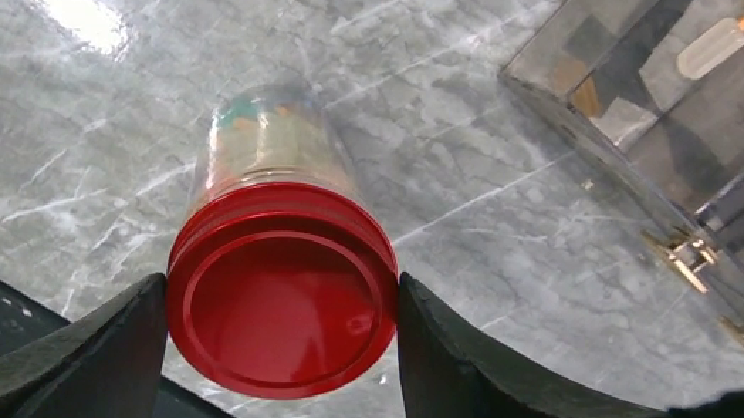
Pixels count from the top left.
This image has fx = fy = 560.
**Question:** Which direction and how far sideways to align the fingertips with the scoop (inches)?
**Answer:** Right: 7.7 in

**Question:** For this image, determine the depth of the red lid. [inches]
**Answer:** 5.6 in

